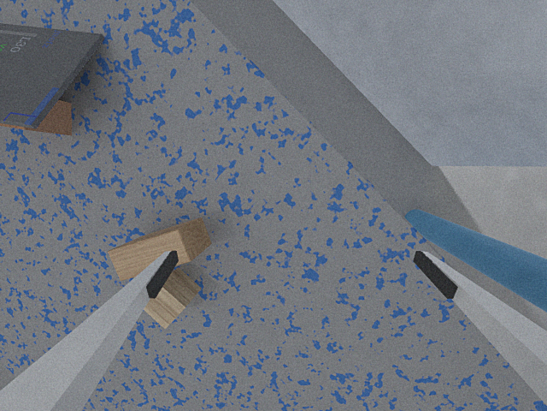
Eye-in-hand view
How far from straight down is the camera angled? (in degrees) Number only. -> 13
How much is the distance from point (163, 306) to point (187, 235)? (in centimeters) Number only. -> 8.3
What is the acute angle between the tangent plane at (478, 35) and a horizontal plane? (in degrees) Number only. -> 90
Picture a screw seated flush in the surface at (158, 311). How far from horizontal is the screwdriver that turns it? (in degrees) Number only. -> 90
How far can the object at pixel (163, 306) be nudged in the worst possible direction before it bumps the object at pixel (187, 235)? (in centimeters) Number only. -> 1.6
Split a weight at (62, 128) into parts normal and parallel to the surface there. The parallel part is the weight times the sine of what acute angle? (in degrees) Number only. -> 90
